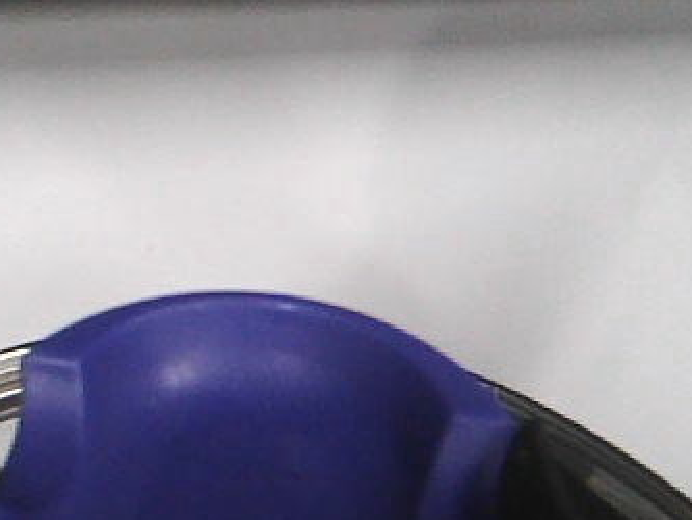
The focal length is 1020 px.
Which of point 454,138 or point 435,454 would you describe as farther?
point 454,138

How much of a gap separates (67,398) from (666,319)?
402 millimetres

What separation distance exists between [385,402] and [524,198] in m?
0.299

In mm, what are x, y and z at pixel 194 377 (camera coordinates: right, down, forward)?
(-19, 14, 125)

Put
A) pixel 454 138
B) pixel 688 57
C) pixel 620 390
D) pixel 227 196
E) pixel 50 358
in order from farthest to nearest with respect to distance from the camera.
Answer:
pixel 620 390, pixel 688 57, pixel 454 138, pixel 227 196, pixel 50 358

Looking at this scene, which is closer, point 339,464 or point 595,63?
point 339,464

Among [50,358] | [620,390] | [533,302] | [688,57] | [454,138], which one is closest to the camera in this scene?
[50,358]

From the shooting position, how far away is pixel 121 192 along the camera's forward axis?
1.121ft

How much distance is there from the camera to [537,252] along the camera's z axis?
1.408ft

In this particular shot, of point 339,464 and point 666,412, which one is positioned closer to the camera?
point 339,464

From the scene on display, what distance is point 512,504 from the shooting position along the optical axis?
0.107 metres

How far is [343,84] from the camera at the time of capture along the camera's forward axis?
35.7cm

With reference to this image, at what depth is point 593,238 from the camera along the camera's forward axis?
437 mm

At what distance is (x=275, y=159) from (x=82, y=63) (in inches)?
3.09

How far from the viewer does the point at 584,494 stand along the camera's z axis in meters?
0.100

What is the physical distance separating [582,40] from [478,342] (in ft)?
0.429

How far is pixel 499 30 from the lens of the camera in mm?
373

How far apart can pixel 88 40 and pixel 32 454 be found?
0.228m

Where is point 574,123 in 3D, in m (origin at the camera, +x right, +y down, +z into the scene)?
(0.088, -0.053, 0.405)

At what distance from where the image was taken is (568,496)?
9.8 cm

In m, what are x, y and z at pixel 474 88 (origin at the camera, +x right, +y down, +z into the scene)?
(0.047, -0.063, 0.380)

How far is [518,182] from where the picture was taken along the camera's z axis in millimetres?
408
